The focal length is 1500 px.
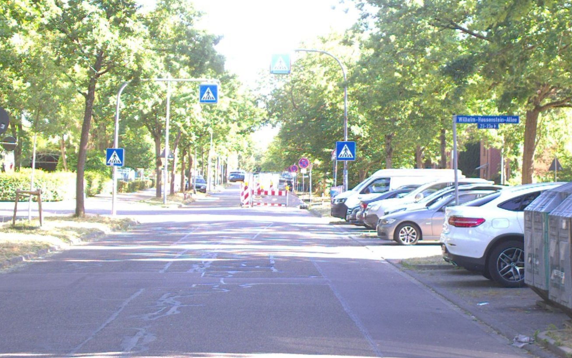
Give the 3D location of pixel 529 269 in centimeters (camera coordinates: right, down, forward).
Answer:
(375, 138, 2312)

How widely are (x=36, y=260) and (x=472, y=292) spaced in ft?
35.3

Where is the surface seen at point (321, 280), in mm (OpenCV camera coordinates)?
(556, 1592, 23651)

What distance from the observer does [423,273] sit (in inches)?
1057

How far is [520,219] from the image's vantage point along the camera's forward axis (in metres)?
23.2

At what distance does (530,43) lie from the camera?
40824 mm

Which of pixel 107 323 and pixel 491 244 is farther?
pixel 491 244

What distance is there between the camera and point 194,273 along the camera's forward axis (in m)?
25.0

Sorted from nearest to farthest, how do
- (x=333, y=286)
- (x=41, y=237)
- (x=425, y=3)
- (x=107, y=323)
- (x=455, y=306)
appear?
(x=107, y=323)
(x=455, y=306)
(x=333, y=286)
(x=41, y=237)
(x=425, y=3)

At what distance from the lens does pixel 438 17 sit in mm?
49158

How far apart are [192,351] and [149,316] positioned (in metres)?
3.68

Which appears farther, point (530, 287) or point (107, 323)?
point (530, 287)

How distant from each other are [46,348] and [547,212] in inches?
297

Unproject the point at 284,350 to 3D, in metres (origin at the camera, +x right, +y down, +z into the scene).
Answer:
(-0.01, 1.56, 13.74)

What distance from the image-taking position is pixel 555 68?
43478 millimetres

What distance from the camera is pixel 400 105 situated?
6812cm

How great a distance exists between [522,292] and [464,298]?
1071mm

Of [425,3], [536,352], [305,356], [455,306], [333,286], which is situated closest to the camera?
[305,356]

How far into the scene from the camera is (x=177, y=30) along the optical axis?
52.7 meters

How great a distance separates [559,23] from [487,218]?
1713 centimetres

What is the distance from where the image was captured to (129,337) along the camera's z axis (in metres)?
14.9

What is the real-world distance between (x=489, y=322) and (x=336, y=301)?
2481 millimetres
